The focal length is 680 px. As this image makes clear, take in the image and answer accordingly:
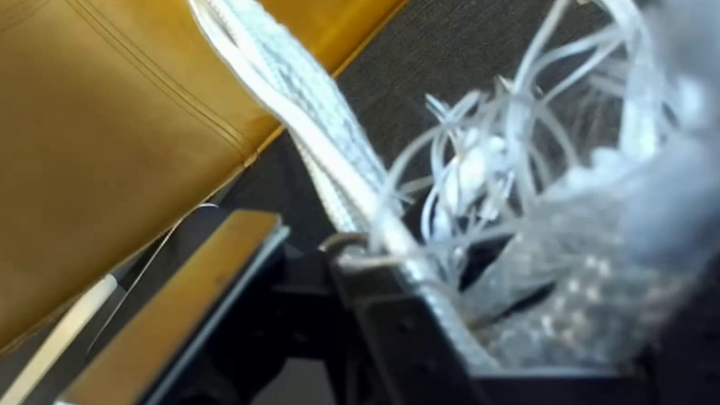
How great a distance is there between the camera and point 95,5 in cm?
51.6

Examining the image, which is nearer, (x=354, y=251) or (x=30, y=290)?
(x=354, y=251)

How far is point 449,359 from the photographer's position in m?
0.093

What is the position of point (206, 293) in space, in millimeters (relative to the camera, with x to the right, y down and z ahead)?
(-26, 15, 113)

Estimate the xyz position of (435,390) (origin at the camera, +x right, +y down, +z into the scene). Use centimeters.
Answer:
(0.9, 2.3, 8.7)

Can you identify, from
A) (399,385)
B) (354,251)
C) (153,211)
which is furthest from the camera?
(153,211)

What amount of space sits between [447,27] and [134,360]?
1158 mm

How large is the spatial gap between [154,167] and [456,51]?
0.832 m

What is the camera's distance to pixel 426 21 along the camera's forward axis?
1.195 m

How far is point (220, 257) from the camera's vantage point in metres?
0.125

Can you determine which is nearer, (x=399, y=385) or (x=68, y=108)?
(x=399, y=385)

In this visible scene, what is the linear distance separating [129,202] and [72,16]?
17.4 cm

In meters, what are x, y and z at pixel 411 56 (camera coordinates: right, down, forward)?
(0.092, -0.264, 1.211)

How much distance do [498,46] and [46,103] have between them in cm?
89.1

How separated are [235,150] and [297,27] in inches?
4.19

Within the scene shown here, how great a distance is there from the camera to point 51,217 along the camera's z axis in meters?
0.408

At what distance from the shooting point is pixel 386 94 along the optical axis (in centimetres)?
122.5

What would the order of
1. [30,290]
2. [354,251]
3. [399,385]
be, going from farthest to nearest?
[30,290] > [354,251] > [399,385]

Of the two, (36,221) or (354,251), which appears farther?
(36,221)

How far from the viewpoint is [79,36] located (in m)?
0.501

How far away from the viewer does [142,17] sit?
0.518 m

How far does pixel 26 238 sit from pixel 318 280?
0.327 meters

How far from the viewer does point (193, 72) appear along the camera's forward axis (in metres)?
0.517
